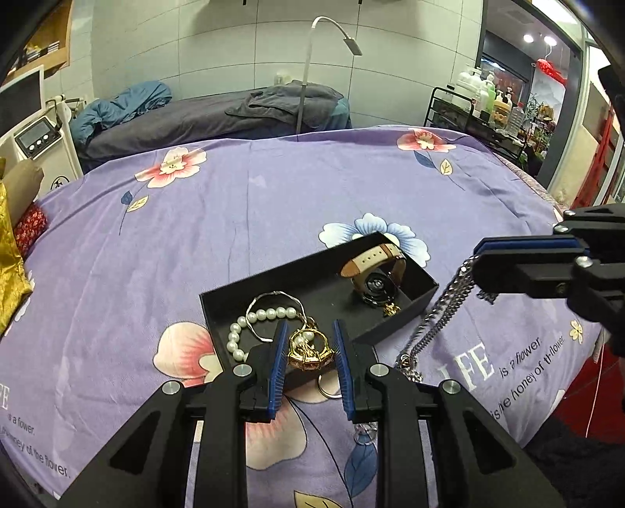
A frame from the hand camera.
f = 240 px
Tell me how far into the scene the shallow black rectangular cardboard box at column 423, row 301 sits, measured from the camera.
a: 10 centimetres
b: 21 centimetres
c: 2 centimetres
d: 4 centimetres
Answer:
b: 21 centimetres
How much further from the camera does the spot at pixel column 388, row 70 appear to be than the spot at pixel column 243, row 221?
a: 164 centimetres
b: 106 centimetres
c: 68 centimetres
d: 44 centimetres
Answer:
c: 68 centimetres
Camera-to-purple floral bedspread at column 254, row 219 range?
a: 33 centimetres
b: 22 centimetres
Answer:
a: 33 centimetres
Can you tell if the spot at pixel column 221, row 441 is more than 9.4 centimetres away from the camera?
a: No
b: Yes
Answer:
a: No
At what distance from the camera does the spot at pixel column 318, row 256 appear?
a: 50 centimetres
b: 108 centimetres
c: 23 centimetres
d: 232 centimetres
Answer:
c: 23 centimetres
